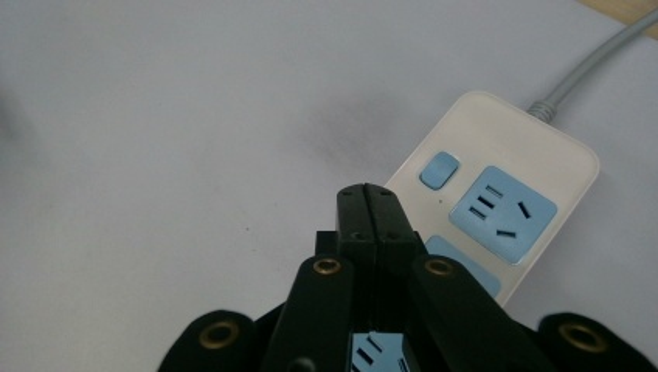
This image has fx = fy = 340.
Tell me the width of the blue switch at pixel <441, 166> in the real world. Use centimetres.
1.1 centimetres.
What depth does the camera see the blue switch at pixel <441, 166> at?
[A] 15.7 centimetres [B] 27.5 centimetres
[A]
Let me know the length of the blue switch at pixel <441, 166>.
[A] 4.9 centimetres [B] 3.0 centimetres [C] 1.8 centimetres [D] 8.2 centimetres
[C]
